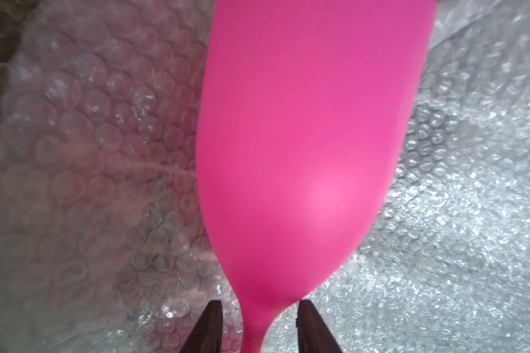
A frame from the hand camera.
How far is the crinkled sheet seen at (99, 278) from the end effector fingertips, in millimetres? Roughly is fine. Don't use digits.
eighty millimetres
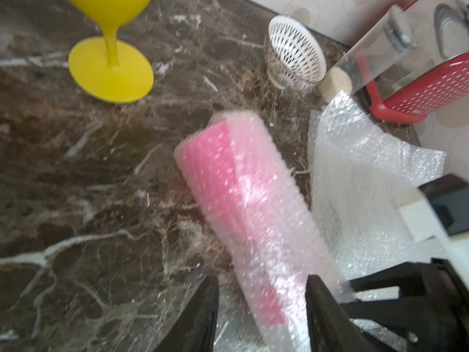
How far is the bare yellow plastic stemmed goblet seen at (110, 69) from the end effector fingertips, in millimetres? Roughly is fine. Don't use digits.
two hundred fifty-four millimetres
